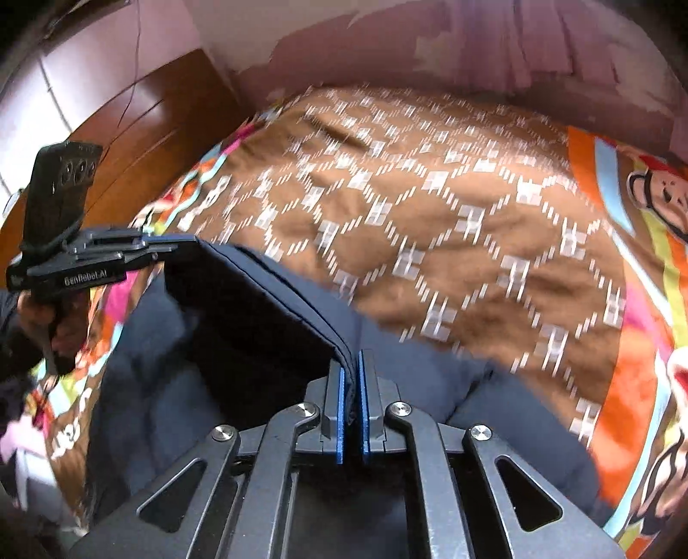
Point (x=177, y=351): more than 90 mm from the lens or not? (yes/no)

Yes

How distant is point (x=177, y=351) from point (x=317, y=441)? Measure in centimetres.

20.9 cm

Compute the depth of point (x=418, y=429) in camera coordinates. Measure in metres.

0.066 m

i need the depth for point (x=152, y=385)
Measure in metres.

0.201 m

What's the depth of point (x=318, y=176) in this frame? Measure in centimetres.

37.4 cm

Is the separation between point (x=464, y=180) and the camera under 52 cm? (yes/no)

Yes

